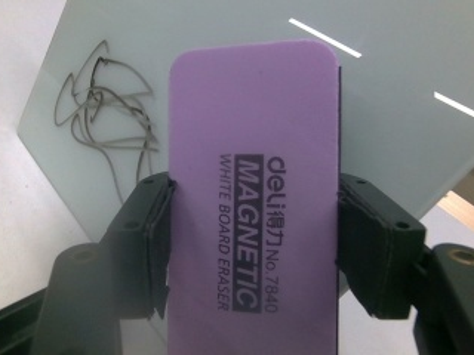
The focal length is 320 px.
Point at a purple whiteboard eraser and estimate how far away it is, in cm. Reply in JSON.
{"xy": [255, 92], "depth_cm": 8.4}
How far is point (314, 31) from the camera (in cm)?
11.6
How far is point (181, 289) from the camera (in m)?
0.083
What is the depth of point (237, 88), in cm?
8.5
